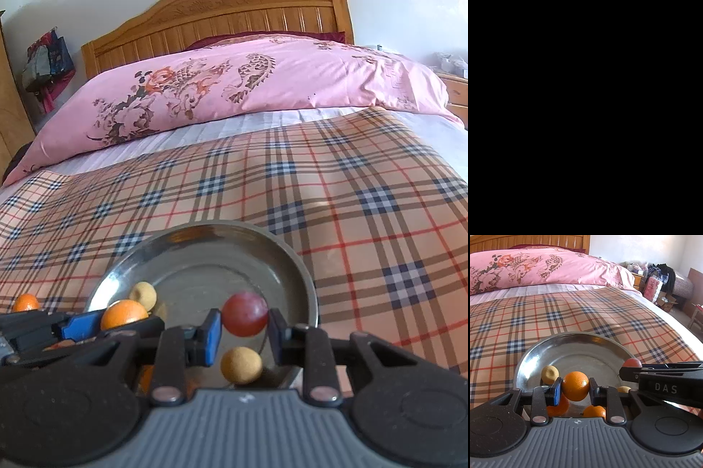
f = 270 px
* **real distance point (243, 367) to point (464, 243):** 0.220 metres.
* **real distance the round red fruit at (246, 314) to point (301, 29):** 1.937 metres.
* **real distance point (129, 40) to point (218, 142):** 1.766 metres.
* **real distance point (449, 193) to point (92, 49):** 2.329 metres.
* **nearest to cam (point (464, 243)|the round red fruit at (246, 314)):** The round red fruit at (246, 314).
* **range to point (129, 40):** 1.492 metres.
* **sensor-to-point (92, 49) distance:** 1.514 metres.
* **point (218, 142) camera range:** 0.502 metres.
